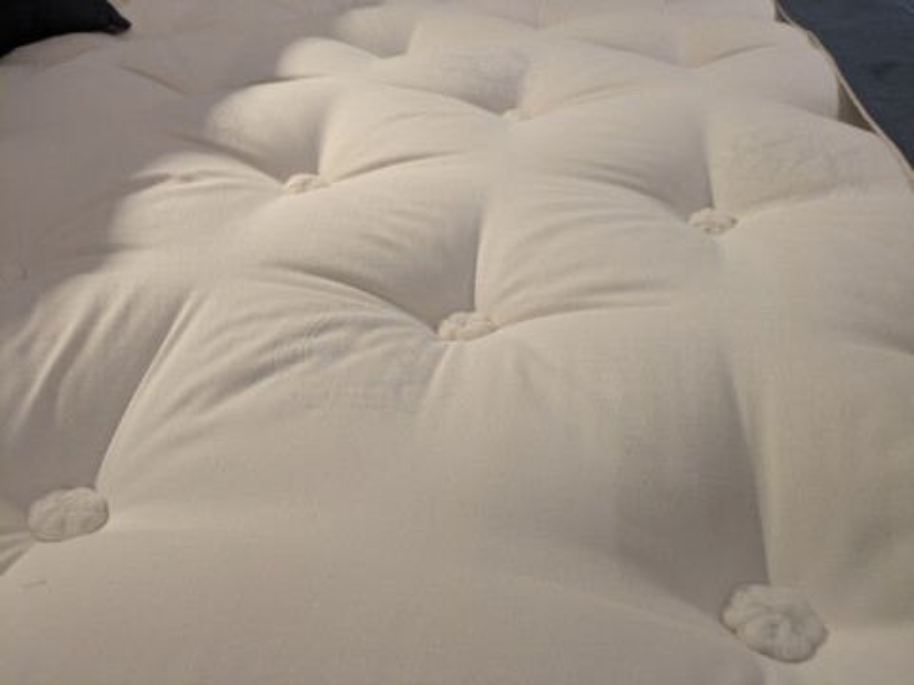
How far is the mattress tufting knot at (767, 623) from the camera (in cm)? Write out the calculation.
Edge pixels: (729, 596), (820, 646)
Real size ≈ 3.9 cm
Apparent size = √((820 − 729)² + (646 − 596)²) = 104 px
Focal length ≈ 660 px
Distance from the camera = focal length × real size / apparent size = 660 × 3.9 / 104 = 24.8 cm
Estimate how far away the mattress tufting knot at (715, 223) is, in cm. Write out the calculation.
Edge pixels: (691, 214), (732, 228)
Real size ≈ 3.0 cm
Apparent size = √((732 − 691)² + (228 − 214)²) = 43 px
Distance from the camera = focal length × real size / apparent size = 660 × 3.0 / 43 = 46.0 cm
